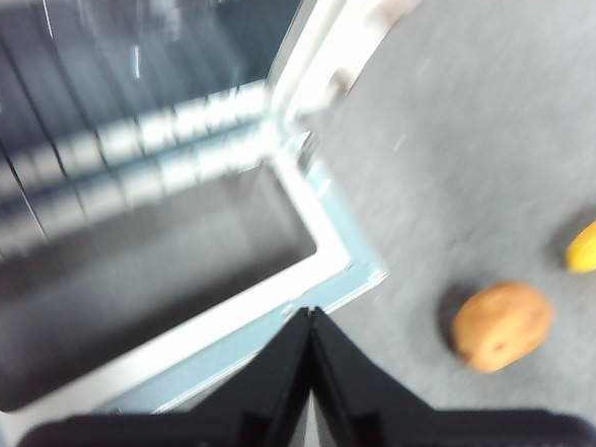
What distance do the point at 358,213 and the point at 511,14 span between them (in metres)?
0.396

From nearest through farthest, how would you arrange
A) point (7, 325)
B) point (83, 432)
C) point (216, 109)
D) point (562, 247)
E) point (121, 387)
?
point (83, 432) < point (121, 387) < point (7, 325) < point (216, 109) < point (562, 247)

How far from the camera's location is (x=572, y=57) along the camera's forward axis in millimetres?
625

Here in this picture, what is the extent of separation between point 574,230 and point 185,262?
1.393 ft

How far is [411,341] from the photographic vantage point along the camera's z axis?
405 millimetres

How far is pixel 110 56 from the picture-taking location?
1.224ft

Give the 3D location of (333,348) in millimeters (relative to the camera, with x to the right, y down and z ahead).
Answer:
(8, 28, 102)

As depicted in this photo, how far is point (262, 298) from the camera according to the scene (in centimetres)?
33.6

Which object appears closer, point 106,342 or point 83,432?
point 83,432

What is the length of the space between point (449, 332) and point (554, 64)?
41.7 centimetres

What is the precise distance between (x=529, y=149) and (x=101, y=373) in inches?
19.61

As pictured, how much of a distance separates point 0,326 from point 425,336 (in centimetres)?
33.1

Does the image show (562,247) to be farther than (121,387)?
Yes

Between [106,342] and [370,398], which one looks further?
[106,342]

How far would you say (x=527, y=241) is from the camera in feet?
1.593

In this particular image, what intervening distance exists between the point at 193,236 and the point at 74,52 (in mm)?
168

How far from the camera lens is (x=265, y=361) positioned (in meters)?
0.097

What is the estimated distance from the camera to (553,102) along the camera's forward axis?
22.79 inches

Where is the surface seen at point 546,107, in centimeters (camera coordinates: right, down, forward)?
(31.1, -14.4, 57.2)

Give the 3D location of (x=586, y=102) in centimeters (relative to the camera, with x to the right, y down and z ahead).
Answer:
(37.8, -15.8, 59.9)

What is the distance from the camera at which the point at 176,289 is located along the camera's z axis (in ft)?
1.183

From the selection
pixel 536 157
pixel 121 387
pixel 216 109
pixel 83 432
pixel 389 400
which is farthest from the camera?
pixel 536 157

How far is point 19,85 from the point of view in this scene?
340 millimetres
